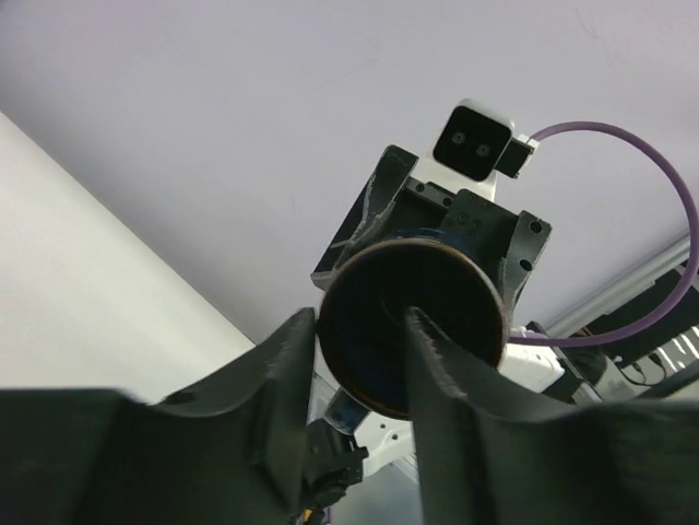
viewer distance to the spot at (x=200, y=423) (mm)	46
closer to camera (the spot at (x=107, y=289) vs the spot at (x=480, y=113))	spot at (x=480, y=113)
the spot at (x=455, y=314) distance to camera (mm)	150
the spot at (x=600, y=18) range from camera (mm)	614
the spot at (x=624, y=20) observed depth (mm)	614
